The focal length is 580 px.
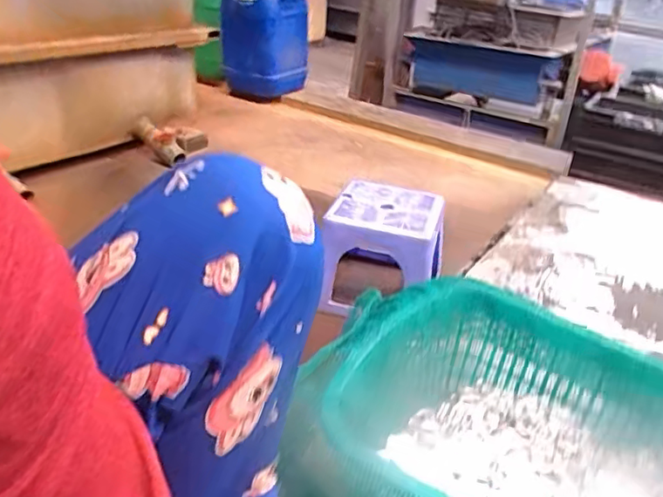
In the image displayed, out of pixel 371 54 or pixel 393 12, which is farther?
pixel 371 54

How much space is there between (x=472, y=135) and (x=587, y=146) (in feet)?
1.612

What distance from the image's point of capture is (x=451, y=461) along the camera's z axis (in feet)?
2.060

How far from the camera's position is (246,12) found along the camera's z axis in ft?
7.415

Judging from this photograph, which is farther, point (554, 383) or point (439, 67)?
point (439, 67)

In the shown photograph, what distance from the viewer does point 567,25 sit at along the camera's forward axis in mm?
2453

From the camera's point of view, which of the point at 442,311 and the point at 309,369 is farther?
the point at 442,311

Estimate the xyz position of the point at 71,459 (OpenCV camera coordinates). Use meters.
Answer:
(-0.093, 0.076, 0.217)

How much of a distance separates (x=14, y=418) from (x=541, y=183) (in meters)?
1.875

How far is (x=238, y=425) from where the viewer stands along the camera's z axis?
1.083 feet

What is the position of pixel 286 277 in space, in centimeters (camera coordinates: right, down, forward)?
(-2.4, 1.6, 31.8)

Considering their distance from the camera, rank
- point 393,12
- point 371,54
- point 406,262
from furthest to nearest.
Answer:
1. point 371,54
2. point 393,12
3. point 406,262

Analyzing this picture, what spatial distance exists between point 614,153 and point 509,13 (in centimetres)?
76.7

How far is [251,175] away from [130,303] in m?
0.092

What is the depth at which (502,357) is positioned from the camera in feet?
2.461

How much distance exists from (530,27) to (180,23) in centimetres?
136.0

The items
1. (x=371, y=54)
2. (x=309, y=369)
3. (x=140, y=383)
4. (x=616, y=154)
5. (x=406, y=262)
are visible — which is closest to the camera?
(x=140, y=383)

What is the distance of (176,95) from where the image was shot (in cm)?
184.8

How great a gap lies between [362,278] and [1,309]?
1.167m

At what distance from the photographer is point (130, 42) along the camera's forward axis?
5.456ft

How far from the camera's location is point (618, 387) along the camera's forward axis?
0.681 metres

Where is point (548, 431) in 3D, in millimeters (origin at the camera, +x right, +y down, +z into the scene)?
(264, 223, 693)

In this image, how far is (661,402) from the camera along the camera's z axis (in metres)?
0.654
